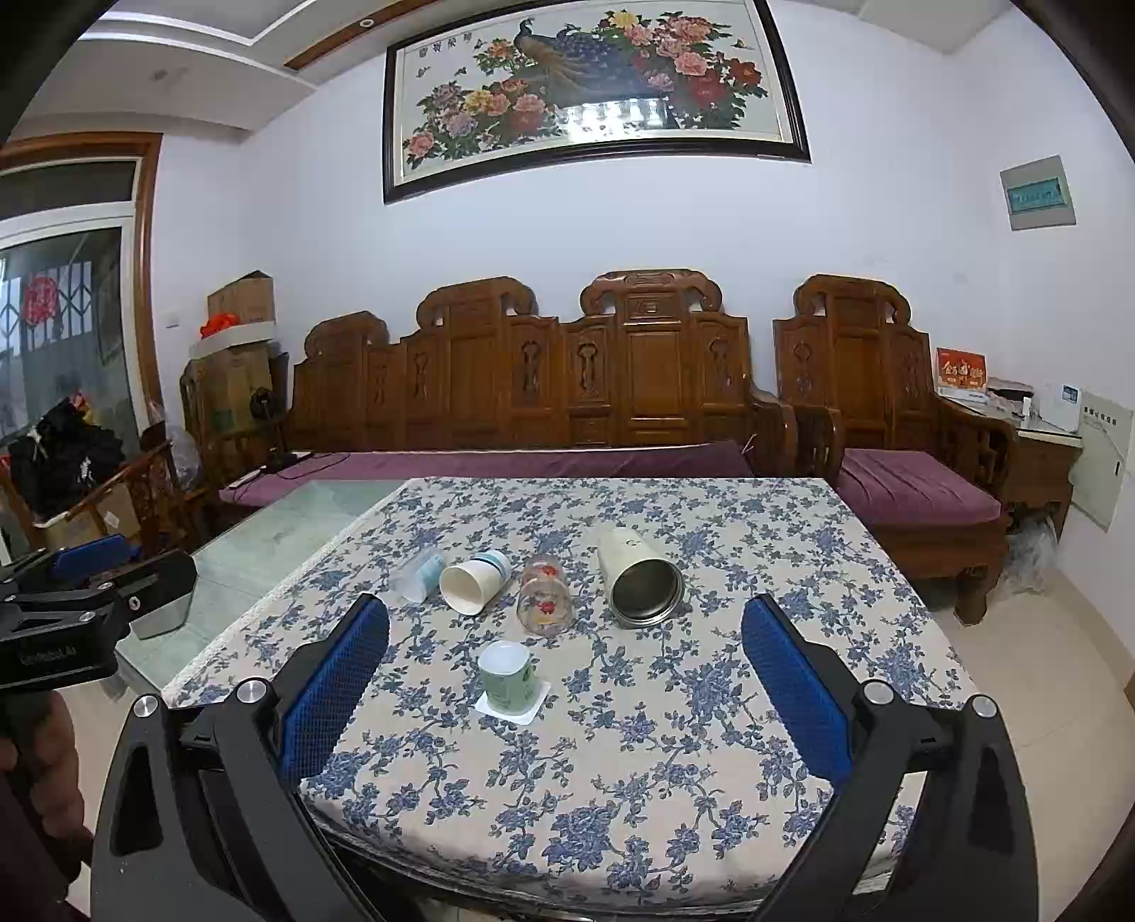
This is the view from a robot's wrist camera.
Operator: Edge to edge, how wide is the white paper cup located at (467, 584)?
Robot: roughly 0.060 m
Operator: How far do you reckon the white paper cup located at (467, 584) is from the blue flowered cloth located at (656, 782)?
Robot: roughly 0.334 m
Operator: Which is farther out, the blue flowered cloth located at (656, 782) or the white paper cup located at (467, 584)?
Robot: the white paper cup
